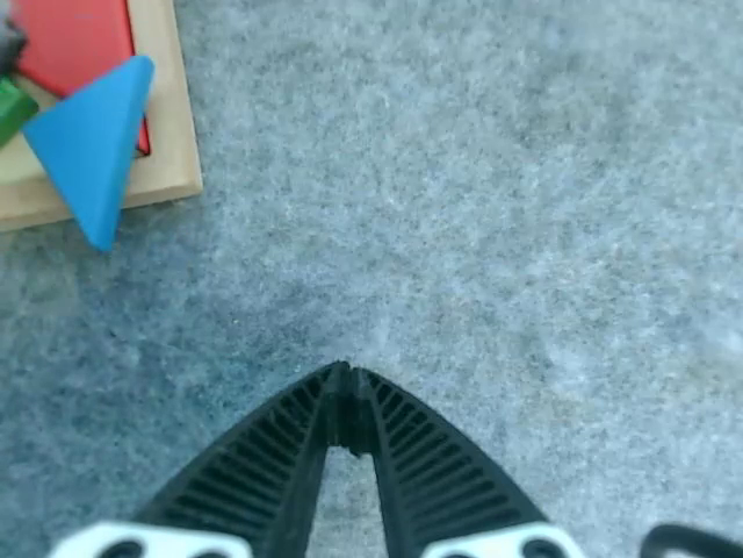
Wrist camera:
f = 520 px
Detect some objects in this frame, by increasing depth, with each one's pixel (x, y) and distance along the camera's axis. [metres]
- blue triangle block: [86, 143], 0.123 m
- green block: [16, 107], 0.132 m
- wooden tray: [172, 170], 0.134 m
- red block: [72, 43], 0.136 m

